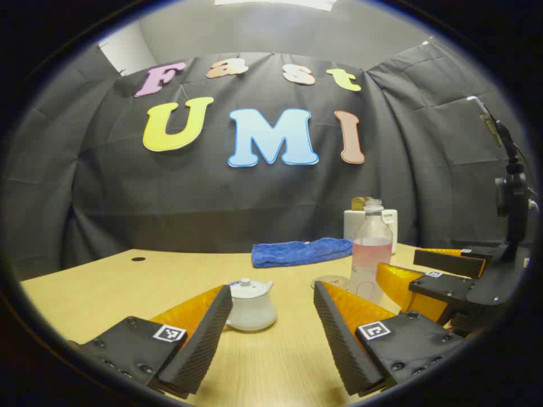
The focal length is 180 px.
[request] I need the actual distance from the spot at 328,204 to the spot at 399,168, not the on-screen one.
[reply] 380 mm
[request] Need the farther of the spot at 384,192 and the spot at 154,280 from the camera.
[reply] the spot at 384,192
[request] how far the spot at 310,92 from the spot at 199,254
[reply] 752 mm
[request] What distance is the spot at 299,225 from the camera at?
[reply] 535 mm
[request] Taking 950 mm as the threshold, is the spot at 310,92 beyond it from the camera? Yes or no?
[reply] no
